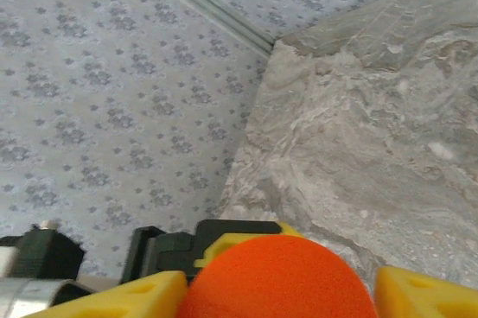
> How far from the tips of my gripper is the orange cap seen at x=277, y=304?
1.4cm
